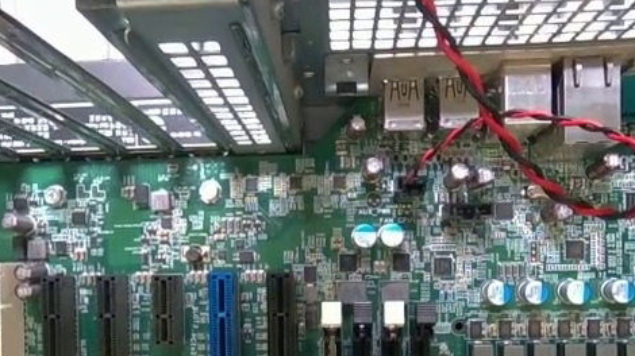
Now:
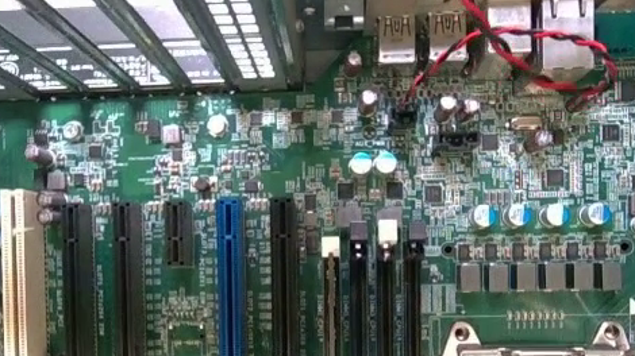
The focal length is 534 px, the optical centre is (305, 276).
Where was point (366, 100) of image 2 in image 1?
[371, 168]
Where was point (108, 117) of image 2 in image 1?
[93, 181]
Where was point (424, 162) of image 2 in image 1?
[434, 232]
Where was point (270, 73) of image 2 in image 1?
[267, 140]
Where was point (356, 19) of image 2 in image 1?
[359, 86]
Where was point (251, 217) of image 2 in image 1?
[247, 290]
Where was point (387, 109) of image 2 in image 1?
[393, 176]
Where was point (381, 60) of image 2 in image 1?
[387, 125]
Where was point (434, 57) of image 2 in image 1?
[444, 124]
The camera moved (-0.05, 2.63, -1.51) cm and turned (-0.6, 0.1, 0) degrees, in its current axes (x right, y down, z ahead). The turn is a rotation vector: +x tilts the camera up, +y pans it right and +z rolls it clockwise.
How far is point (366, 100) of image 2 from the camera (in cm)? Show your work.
Same point in image 1: (371, 168)
Lens distortion: small
Without the rotation = (371, 168) rotated by (0.6, -0.1, 0) degrees = (370, 162)
Parallax in y = 162 − 100 = 62 px
Pixels from centre = 162 − 276 = -114 px
Depth = (focal length × move down − pixels from centre × move ahead) ÷ parallax = (534 × 2.63 − (-114) × (-1.51)) ÷ 62 = (1404.42 − 172.14) ÷ 62 = 1232.28 ÷ 62 = 19.9 cm
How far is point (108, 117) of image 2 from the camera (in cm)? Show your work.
Same point in image 1: (93, 181)
Lens distortion: small
Without the rotation = (93, 181) rotated by (0.6, -0.1, 0) degrees = (92, 175)
Parallax in y = 175 − 117 = 58 px
Pixels from centre = 175 − 276 = -101 px
Depth = (focal length × move down − pixels from centre × move ahead) ÷ parallax = (534 × 2.63 − (-101) × (-1.51)) ÷ 58 = (1404.42 − 152.51) ÷ 58 = 1251.91 ÷ 58 = 21.6 cm
